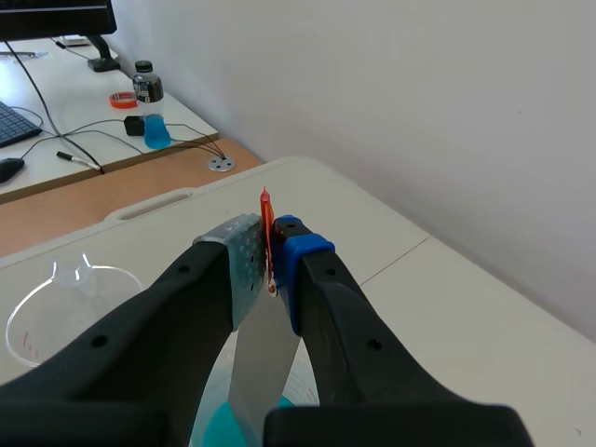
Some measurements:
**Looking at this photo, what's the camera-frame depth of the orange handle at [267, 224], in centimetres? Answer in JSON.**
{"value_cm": 12.8}

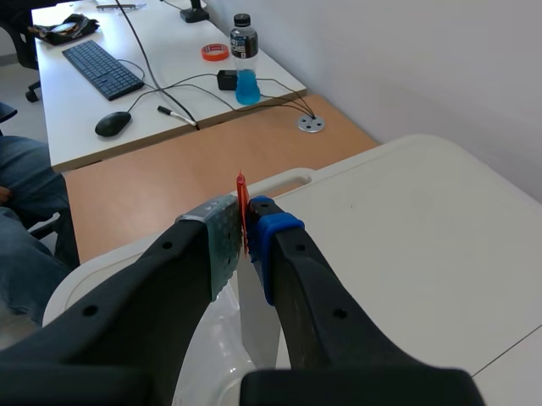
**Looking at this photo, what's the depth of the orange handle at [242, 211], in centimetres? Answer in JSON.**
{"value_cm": 12.8}

